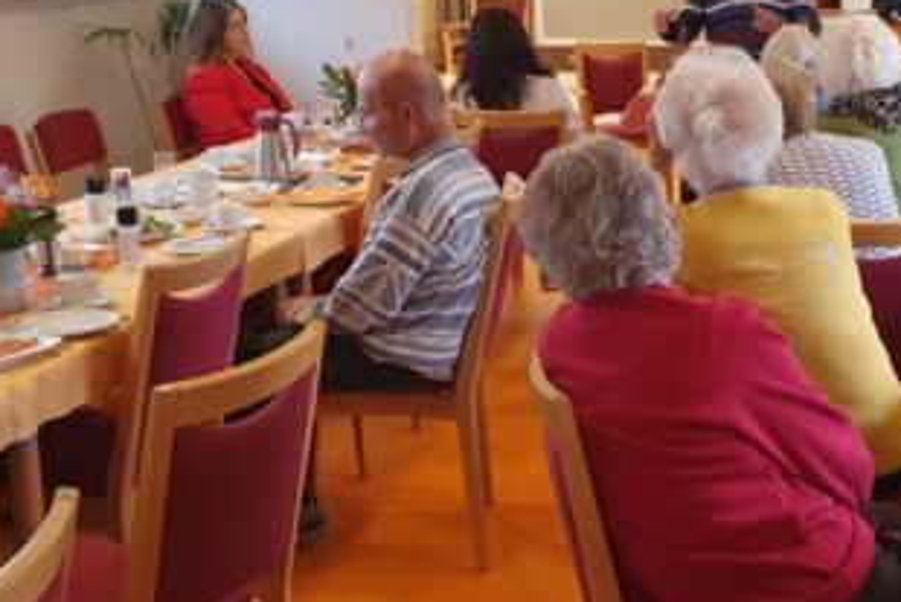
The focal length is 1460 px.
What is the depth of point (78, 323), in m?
2.77
